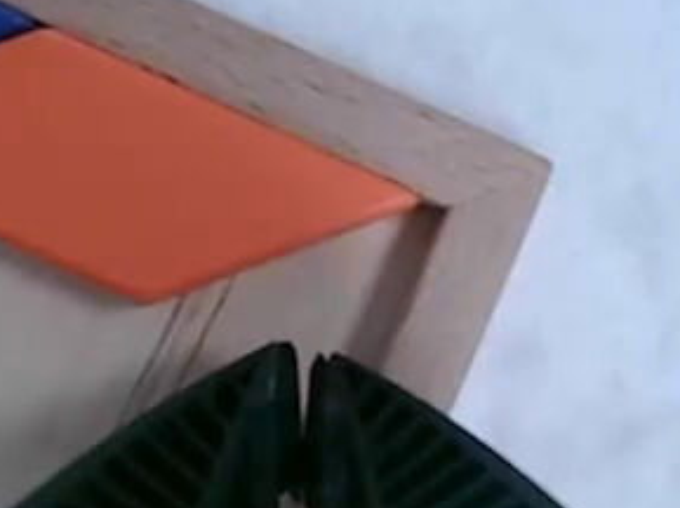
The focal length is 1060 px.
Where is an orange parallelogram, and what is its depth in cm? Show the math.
Location: (116, 172)
Edges: (52, 260), (138, 69)
Apparent size = √((138 - 52)² + (260 - 69)²) = 209 px
True size ≈ 2.4 cm
Distance from the camera = focal length · true size / apparent size = 1060 · 2.4 / 209 = 12.2 cm
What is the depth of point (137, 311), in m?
0.13
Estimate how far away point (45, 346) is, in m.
0.13
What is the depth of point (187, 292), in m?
0.13
